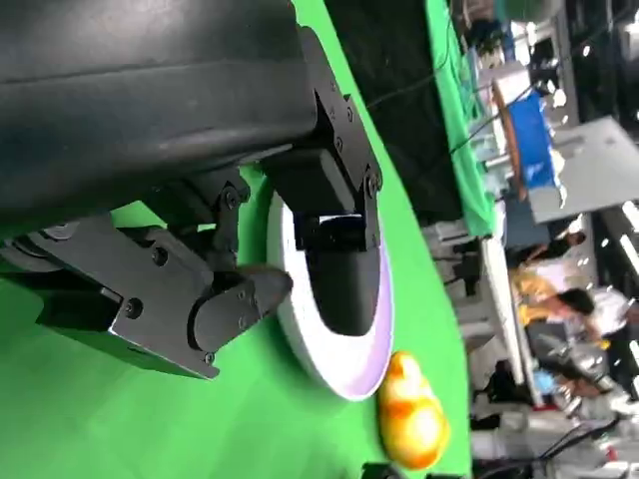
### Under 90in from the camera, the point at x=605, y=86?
nope

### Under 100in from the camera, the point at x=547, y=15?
yep

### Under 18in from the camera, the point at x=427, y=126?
nope

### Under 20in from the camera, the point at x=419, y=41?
nope

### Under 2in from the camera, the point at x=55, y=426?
nope

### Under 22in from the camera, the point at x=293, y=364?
yep

